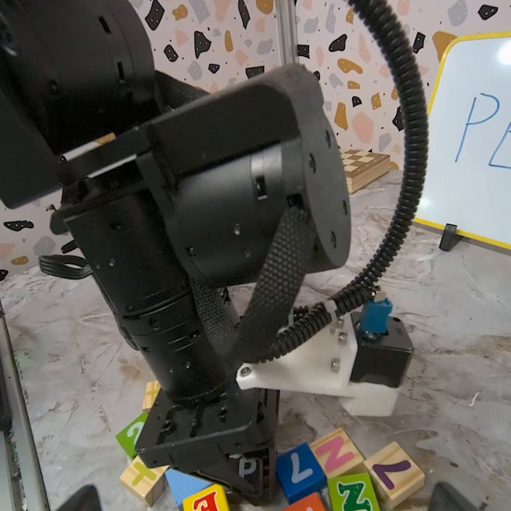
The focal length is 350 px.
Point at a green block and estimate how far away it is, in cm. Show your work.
Position in the image: (352, 492)
Endpoints: (332, 510), (377, 501)
Size in pixels = √((377 - 332)² + (510 - 501)²) = 46 px
Real size ≈ 2.9 cm
Depth = focal length × real size / size in pixels = 350 × 2.9 / 46 = 22.1 cm
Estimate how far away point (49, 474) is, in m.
0.295
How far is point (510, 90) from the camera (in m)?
0.399
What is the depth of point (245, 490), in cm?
22.8
